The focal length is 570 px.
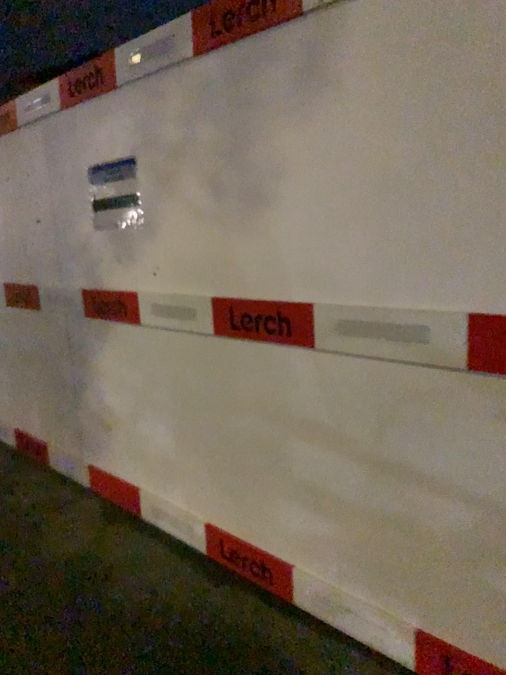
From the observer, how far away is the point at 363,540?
184cm

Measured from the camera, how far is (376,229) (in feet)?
5.30

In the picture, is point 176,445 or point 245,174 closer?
point 245,174

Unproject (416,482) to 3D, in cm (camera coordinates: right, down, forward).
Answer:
(48, 45, 166)

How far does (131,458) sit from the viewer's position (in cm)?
284

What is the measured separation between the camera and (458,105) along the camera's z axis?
1.39 m

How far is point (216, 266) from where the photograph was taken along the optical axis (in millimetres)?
2135

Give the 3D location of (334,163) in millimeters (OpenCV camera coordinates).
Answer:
(246, -495, 1681)

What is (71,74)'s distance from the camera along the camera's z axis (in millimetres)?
2602

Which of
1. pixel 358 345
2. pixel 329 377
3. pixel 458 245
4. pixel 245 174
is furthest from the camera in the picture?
pixel 245 174

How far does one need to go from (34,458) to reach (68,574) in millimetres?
1373

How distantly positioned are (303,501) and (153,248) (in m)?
1.20

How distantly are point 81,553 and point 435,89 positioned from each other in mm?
2256

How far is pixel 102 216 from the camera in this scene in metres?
2.64

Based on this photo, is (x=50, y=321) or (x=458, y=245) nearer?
(x=458, y=245)

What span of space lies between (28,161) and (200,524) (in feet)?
7.07

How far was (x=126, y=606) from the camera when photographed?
211 centimetres

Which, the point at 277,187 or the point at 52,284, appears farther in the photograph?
the point at 52,284

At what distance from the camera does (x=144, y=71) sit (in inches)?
87.7

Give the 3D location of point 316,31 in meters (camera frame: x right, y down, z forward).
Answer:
(0.19, -0.87, 1.65)

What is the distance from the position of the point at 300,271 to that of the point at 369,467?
0.66m

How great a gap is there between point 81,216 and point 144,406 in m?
0.99

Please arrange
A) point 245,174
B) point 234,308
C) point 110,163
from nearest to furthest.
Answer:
point 245,174 < point 234,308 < point 110,163
